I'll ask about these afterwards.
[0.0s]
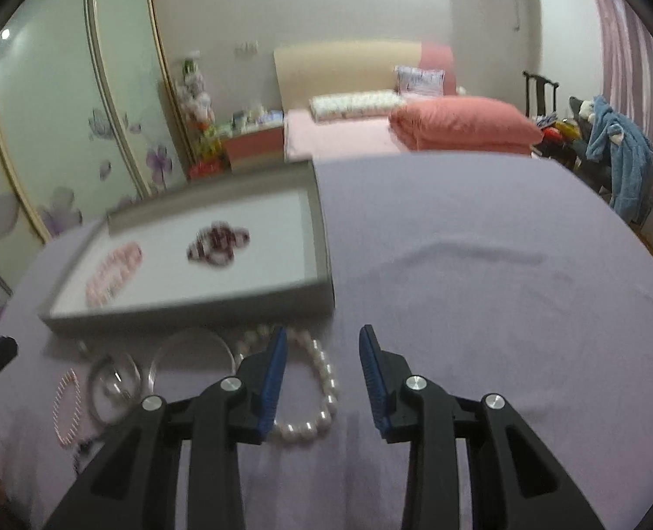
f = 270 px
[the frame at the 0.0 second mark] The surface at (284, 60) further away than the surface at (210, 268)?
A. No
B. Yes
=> B
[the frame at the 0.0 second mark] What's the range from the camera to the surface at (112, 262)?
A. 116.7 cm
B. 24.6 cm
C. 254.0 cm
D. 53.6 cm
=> B
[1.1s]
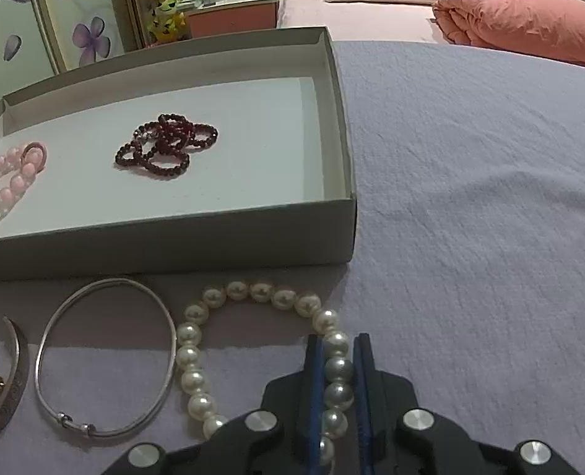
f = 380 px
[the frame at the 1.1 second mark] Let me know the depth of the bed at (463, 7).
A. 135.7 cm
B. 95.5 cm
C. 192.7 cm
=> B
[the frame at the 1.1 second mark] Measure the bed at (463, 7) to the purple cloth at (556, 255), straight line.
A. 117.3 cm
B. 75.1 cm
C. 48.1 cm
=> A
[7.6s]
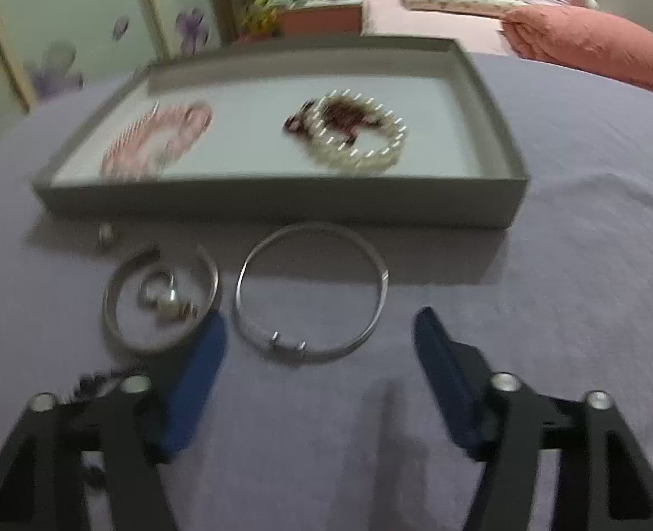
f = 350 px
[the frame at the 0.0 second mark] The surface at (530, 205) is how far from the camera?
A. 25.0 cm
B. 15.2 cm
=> A
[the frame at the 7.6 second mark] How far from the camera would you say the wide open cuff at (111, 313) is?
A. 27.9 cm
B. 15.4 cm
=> B
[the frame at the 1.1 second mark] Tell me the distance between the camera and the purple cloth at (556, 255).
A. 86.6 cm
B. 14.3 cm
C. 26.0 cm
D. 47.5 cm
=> B
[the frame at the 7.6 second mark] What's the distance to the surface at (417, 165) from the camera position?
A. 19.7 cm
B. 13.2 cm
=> A
